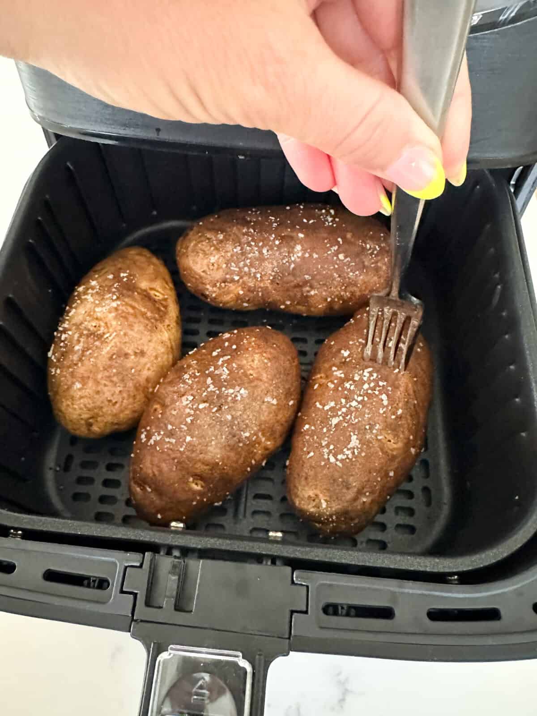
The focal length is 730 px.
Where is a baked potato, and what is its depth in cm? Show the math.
Location: (356, 432)
Endpoints: (326, 533), (379, 322)
Apparent size = √((379 - 326)² + (533 - 322)²) = 218 px
Real size ≈ 10.8 cm
Distance = focal length × real size / apparent size = 730 × 10.8 / 218 = 36.2 cm
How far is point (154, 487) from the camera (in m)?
0.359
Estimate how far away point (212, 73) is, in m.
0.255
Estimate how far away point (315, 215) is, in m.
0.423
